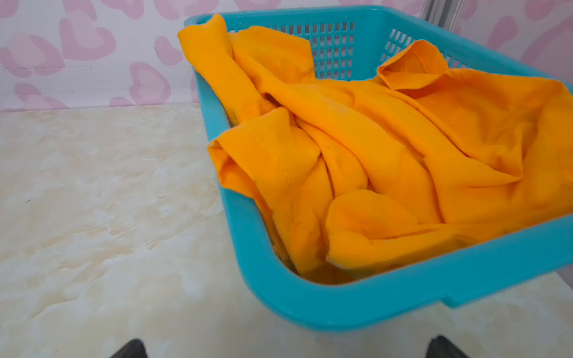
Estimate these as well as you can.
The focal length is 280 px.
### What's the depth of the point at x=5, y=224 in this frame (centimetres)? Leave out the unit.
23.5

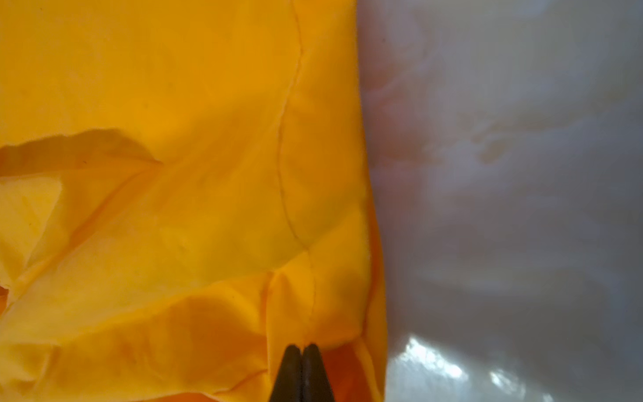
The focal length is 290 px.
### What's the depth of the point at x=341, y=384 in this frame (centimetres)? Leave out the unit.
10.1

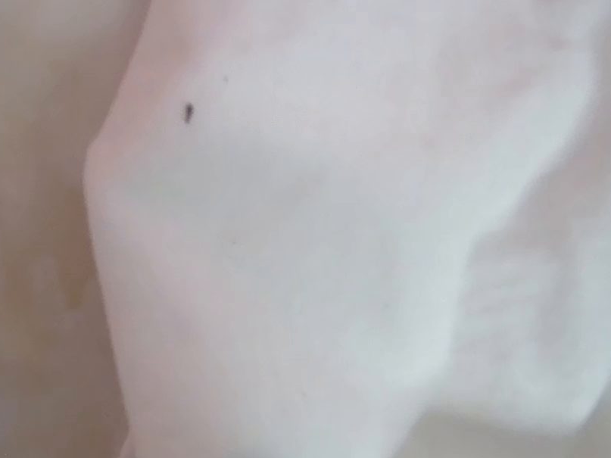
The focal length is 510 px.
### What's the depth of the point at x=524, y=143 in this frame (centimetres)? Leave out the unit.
11.0

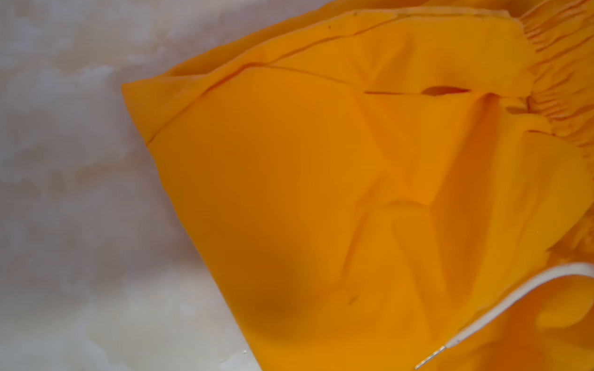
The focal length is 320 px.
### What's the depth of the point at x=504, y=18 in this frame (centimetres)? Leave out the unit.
15.8

